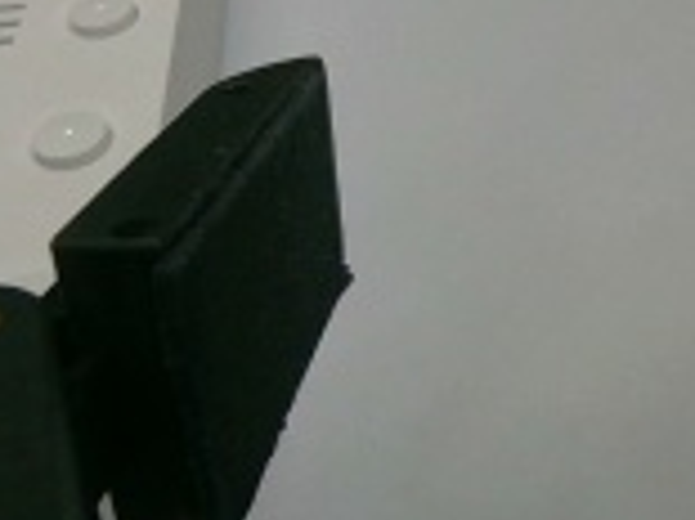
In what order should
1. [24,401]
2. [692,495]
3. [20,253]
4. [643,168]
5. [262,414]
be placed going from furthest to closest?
1. [643,168]
2. [20,253]
3. [692,495]
4. [262,414]
5. [24,401]

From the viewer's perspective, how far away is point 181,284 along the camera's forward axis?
0.08m

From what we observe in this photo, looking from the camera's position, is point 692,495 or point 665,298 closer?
point 692,495

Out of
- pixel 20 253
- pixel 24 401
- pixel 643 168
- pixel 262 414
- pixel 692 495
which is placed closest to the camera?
pixel 24 401

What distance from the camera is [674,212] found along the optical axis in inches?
8.39

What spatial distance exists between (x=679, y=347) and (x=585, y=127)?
0.07 meters

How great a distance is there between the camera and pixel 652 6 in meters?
0.27

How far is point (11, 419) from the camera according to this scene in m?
0.07

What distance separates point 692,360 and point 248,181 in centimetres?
12.7

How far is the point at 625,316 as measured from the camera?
196mm

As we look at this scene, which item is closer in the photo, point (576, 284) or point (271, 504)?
point (271, 504)

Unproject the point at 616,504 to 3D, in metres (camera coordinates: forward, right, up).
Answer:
(0.170, 0.047, -0.043)

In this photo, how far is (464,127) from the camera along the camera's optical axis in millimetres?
242

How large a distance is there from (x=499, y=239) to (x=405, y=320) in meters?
0.03

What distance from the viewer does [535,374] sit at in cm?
19.1

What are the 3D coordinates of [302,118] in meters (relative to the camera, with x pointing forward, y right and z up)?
(0.102, -0.004, 0.014)

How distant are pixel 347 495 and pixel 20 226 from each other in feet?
0.25

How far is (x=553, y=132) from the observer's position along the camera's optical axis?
0.778 feet

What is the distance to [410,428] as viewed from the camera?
0.19m

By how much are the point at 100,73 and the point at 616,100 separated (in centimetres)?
12.2

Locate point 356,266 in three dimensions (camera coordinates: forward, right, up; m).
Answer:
(0.216, 0.003, -0.001)

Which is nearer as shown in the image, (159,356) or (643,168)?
(159,356)

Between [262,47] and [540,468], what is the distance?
0.489 ft
